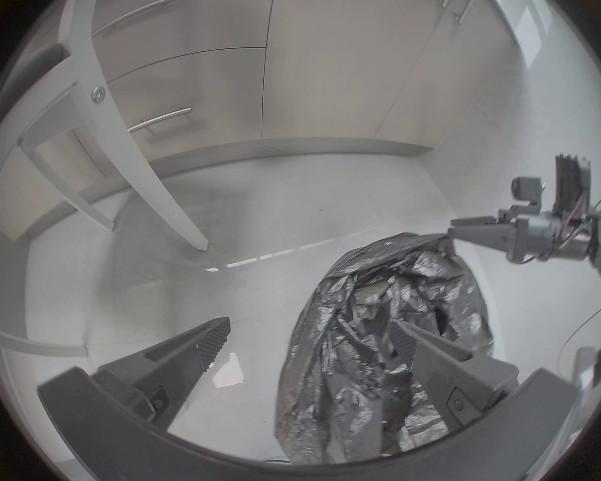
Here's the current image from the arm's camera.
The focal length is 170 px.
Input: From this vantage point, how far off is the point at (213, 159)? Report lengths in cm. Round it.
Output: It's roughly 47cm from the lens.
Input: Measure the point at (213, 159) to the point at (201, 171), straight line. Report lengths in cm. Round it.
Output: Around 5cm, point to point.
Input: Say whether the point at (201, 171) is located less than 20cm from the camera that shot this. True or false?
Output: False
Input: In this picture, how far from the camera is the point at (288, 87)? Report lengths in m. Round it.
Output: Close to 0.30m.
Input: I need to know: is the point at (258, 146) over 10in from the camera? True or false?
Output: True
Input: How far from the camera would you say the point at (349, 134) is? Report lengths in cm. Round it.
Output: It's about 48cm away.
